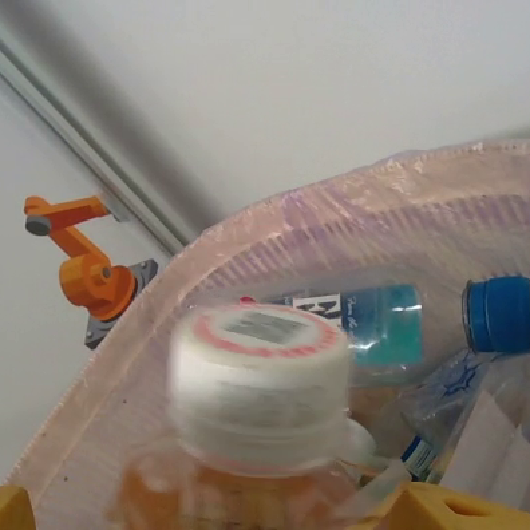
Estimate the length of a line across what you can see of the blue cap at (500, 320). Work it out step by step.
Actual size ≈ 3.0 cm
Opposite edges: (500, 277), (500, 352)
Apparent size = 352 − 277 = 75 px
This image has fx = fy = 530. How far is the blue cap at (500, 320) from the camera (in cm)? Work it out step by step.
Depth = focal length × actual size ÷ apparent size = 530 × 3.0 ÷ 75 = 21.2 cm
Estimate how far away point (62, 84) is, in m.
0.53
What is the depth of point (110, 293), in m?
0.59
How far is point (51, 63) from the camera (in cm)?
52.1
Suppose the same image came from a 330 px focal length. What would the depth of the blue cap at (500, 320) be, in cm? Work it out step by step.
Depth = focal length × actual size ÷ apparent size = 330 × 3.0 ÷ 75 = 13.2 cm
